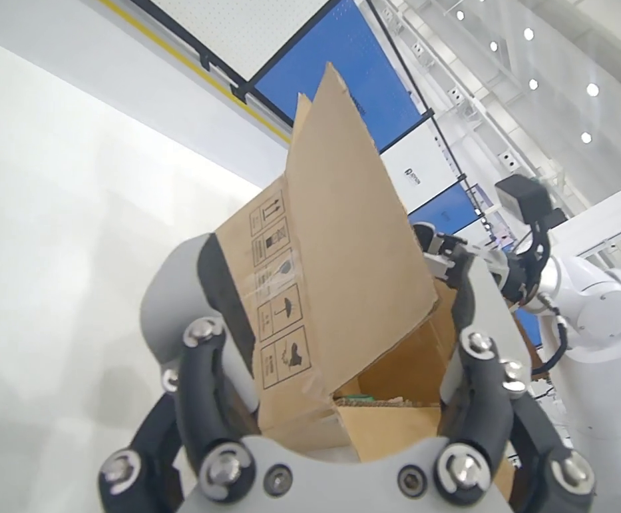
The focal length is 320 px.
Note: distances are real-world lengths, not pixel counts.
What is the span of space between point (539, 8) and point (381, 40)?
6422 mm

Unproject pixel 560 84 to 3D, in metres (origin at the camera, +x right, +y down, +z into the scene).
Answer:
(5.391, -3.762, 6.135)

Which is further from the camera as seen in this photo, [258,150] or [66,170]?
[258,150]

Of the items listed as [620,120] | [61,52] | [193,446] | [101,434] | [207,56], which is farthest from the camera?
[620,120]

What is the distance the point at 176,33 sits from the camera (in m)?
2.074

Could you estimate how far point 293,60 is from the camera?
7.761 feet

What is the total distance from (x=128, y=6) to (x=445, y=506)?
2.632m

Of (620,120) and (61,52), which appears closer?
(61,52)

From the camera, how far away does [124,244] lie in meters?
0.345

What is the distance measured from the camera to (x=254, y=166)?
83.65 inches

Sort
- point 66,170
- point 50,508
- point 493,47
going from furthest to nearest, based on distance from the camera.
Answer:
point 493,47 → point 66,170 → point 50,508

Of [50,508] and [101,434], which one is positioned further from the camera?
[101,434]

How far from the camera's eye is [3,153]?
295mm

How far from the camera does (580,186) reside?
5.961 m

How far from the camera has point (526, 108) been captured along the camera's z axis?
6779 millimetres

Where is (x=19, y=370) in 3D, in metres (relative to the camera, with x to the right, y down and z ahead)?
(-0.202, 0.079, 0.230)

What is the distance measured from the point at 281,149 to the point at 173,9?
1.105 m

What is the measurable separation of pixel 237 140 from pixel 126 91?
2.345 ft

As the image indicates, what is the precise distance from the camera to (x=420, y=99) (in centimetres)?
288.0

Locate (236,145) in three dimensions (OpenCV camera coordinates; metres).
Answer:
(-0.471, -0.711, 2.084)

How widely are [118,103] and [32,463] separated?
1604 millimetres

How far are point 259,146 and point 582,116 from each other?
24.808 ft

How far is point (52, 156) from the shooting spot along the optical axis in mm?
332
